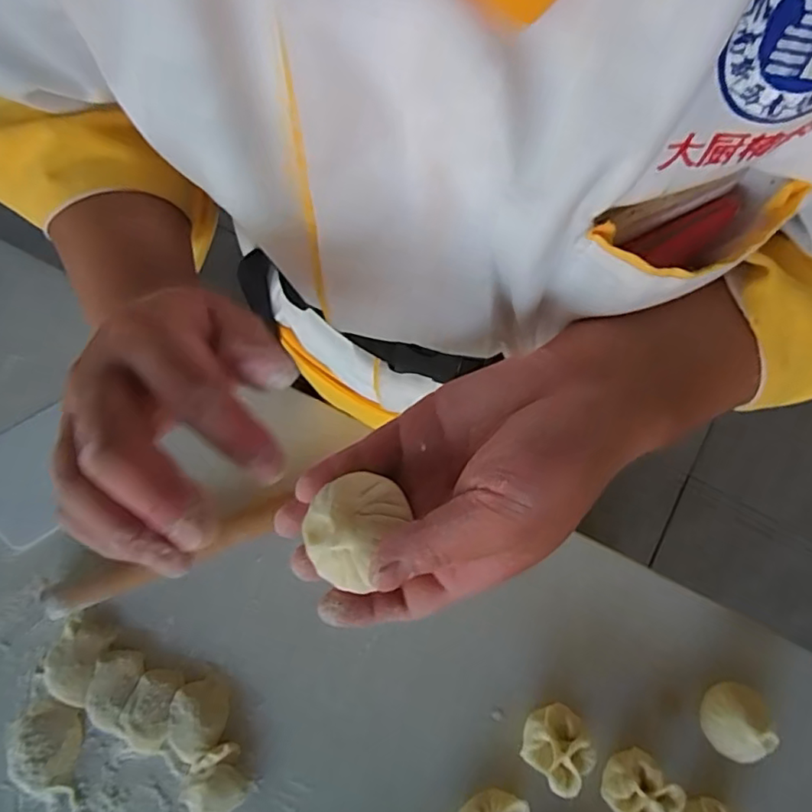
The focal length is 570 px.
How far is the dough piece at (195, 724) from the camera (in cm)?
42.3
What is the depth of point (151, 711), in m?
0.42
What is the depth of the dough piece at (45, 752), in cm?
41.8
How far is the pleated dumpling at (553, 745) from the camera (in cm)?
40.6
